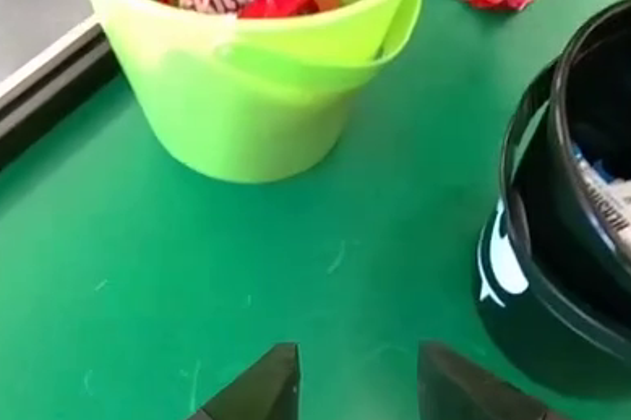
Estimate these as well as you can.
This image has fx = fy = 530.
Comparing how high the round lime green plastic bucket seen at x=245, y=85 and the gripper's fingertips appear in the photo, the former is higher.
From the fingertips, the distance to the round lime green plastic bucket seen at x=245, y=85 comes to 12.5 centimeters.
